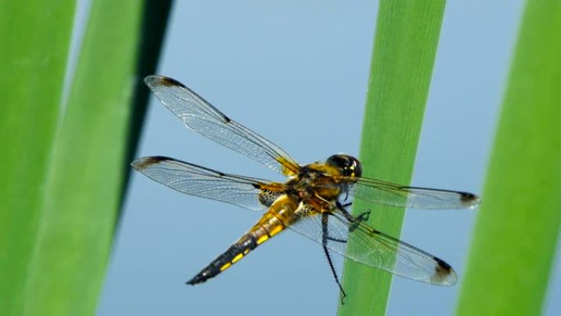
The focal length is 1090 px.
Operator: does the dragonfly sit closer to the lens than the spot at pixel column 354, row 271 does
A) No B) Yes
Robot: A)
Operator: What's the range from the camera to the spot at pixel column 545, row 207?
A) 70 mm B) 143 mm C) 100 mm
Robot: B)
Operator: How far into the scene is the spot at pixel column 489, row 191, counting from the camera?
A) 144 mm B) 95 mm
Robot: A)
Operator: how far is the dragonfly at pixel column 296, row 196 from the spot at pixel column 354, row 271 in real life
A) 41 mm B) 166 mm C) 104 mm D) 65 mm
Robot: D)
